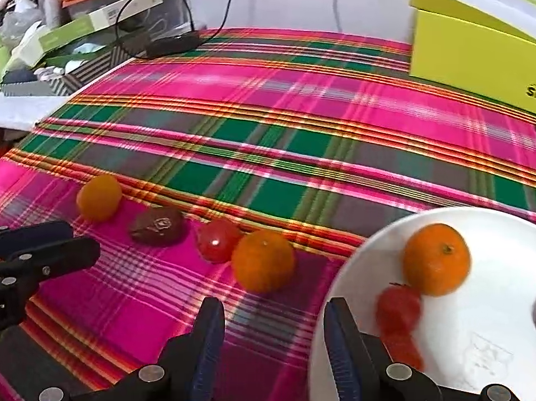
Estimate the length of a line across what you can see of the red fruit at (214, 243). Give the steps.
Real size ≈ 2.7 cm
Edges: (206, 259), (227, 220)
Size in the image = √((227 - 206)² + (259 - 220)²) = 44 px
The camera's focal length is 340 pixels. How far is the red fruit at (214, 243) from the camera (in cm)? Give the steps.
Depth = focal length × real size / size in the image = 340 × 2.7 / 44 = 20.9 cm
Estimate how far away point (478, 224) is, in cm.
18.4
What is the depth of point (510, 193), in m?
0.235
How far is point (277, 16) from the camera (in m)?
0.657
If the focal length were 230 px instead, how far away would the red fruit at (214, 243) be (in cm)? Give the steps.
Depth = focal length × real size / size in the image = 230 × 2.7 / 44 = 14.1 cm
